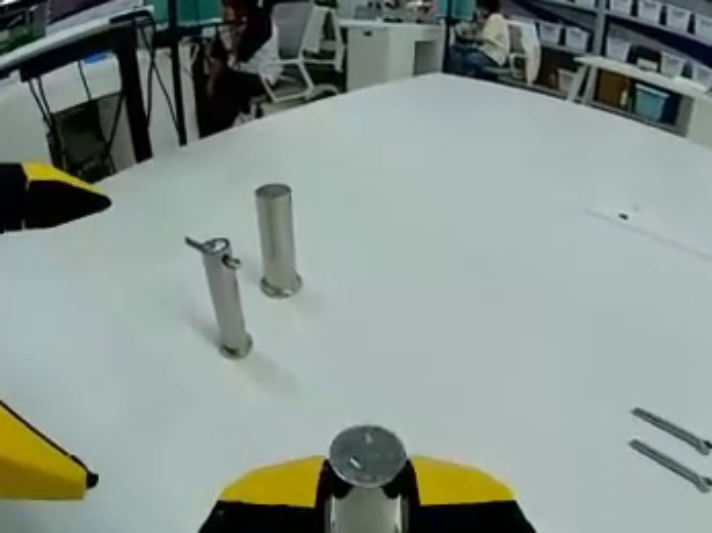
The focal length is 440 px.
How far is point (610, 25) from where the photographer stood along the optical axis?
11.905 feet

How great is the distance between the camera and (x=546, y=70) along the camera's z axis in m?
4.333

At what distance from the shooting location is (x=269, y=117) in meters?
0.593

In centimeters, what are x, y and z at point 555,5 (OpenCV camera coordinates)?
(230.4, -299.0, 395.1)

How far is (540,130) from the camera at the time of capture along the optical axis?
1.957 feet

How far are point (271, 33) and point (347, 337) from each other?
241.8 cm

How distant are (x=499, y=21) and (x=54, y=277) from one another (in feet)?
14.077

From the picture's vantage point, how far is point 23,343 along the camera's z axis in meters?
0.207

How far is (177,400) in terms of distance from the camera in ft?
0.612

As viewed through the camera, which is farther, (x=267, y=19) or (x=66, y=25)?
(x=267, y=19)

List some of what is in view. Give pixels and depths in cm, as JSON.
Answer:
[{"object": "white table", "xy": [522, 277], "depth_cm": 27.6}, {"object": "upright metal pin", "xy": [366, 454], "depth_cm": 10.4}, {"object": "bare pin", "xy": [275, 238], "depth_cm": 23.8}]

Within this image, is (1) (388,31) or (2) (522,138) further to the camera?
(1) (388,31)

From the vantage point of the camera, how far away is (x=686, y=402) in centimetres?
18.0

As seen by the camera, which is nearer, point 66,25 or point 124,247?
point 124,247

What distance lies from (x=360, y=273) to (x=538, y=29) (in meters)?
5.235

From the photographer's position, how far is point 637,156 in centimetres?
54.1

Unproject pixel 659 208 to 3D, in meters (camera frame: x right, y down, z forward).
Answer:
(0.332, -0.064, 0.389)

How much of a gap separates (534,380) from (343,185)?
0.828 ft
